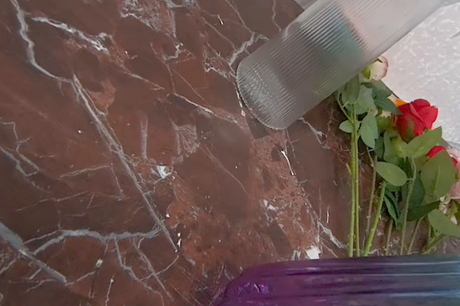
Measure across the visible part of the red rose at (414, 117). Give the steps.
True span: about 6.3 cm
Edge pixels: (395, 127), (435, 107)
Span in pixels = sqrt((435 - 395)^2 + (127 - 107)^2) = 45 px
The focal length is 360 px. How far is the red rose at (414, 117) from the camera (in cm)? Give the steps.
Depth = focal length * true span / span in pixels = 360 * 6.3 / 45 = 50.4 cm
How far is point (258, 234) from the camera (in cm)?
32.1
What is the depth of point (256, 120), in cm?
38.3
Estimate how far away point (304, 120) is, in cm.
44.5
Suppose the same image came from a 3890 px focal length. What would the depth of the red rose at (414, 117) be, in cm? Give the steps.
Depth = focal length * true span / span in pixels = 3890 * 6.3 / 45 = 544.6 cm
